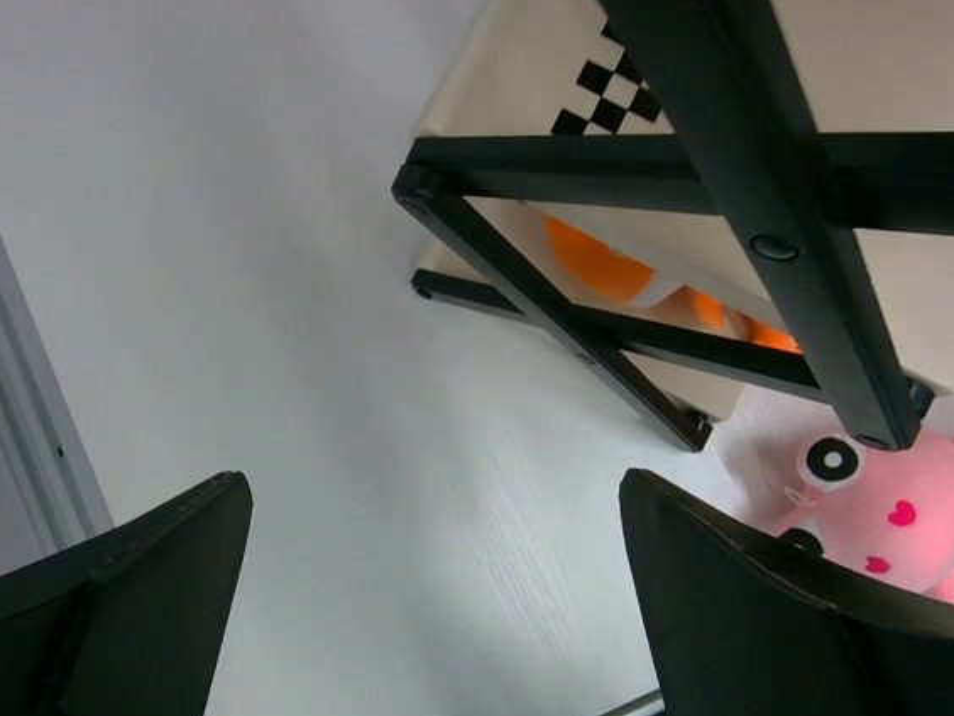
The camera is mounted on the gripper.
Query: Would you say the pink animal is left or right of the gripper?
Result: right
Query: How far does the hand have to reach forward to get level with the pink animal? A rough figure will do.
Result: roughly 130 mm
